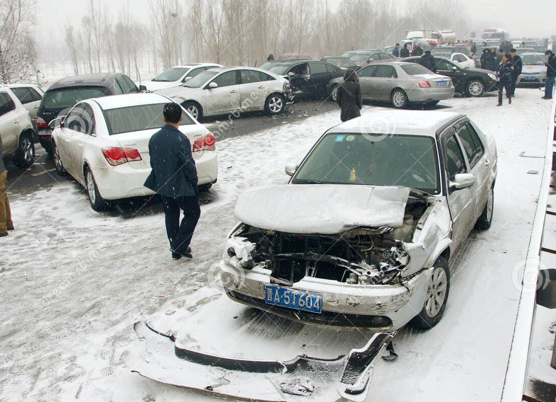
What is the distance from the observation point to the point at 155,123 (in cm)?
776

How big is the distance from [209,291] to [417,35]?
1872 inches

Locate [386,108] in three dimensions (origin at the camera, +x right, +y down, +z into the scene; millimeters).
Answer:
(3637, -3112, 16556)

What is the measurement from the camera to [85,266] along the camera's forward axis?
5.80 m

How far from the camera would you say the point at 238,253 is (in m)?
4.16

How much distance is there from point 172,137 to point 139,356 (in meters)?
2.56

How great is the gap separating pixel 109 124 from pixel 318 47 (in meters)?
43.0

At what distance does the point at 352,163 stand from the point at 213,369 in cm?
251

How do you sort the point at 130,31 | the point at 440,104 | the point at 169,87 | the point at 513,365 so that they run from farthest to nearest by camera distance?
1. the point at 130,31
2. the point at 440,104
3. the point at 169,87
4. the point at 513,365

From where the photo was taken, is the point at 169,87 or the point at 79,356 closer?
the point at 79,356

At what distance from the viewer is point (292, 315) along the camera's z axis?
12.4ft

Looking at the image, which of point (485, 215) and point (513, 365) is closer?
point (513, 365)

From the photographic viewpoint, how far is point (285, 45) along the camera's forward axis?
41.5 m

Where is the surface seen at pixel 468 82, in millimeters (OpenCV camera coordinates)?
(7308, -4533, 18800)

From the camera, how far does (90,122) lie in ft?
25.8

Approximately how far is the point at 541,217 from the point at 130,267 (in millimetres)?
4467

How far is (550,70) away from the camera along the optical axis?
56.2ft

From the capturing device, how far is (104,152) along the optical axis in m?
7.07

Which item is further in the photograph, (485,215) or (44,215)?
(44,215)

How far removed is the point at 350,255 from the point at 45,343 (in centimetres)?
266

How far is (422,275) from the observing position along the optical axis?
3812mm

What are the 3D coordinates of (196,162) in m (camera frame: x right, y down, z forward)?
(-1.23, -0.57, 7.56)

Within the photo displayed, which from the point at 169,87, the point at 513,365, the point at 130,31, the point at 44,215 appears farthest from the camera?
the point at 130,31
